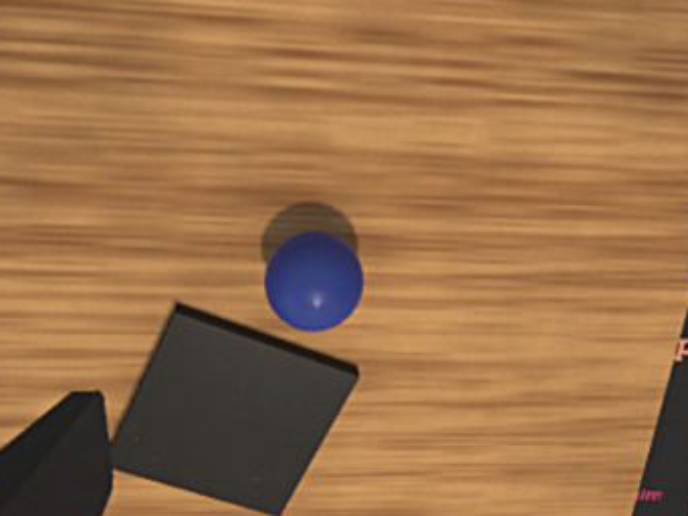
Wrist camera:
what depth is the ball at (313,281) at Approximately 280 millimeters
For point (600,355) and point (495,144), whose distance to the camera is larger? Point (600,355)
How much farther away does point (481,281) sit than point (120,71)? Approximately 54 millimeters
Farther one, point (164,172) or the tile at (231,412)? The tile at (231,412)
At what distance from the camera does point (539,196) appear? Approximately 312 millimeters
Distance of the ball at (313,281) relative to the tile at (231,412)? Approximately 89 millimeters
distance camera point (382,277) Approximately 323 millimeters
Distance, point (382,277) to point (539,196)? Approximately 72 millimeters
